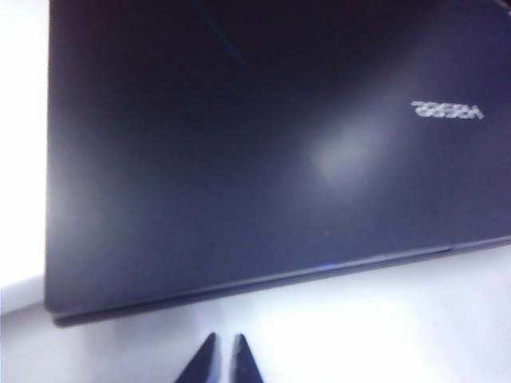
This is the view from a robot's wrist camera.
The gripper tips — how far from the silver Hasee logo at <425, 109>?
The silver Hasee logo at <425, 109> is 0.16 metres away.
